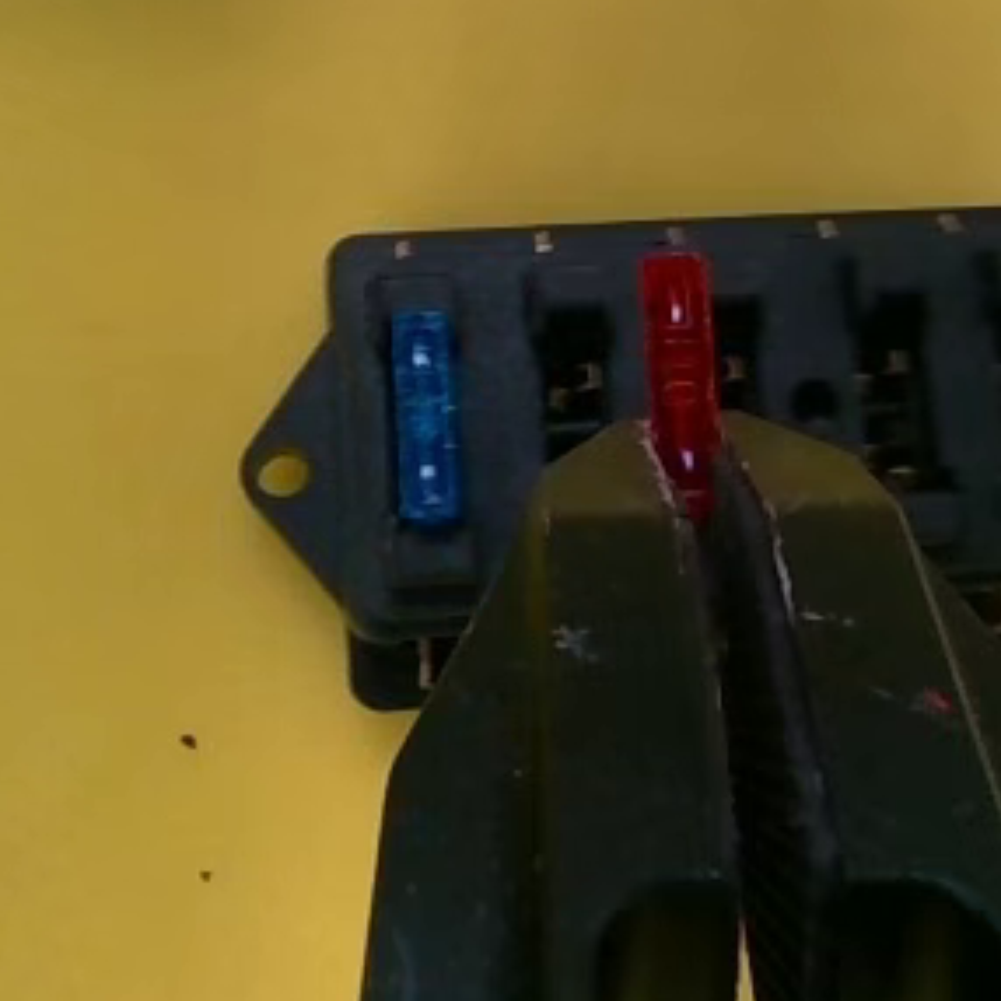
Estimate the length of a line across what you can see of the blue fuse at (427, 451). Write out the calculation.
True size ≈ 2.2 cm
Edge pixels: (421, 308), (431, 529)
Apparent size = √((431 - 421)² + (529 - 308)²) = 221 px
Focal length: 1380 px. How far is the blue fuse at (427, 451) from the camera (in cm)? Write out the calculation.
Depth = focal length · true size / apparent size = 1380 · 2.2 / 221 = 13.7 cm
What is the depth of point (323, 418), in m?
0.147
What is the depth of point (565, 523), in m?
0.075
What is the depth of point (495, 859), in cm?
6.0
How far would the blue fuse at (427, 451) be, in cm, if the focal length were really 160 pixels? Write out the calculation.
Depth = focal length · true size / apparent size = 160 · 2.2 / 221 = 1.6 cm
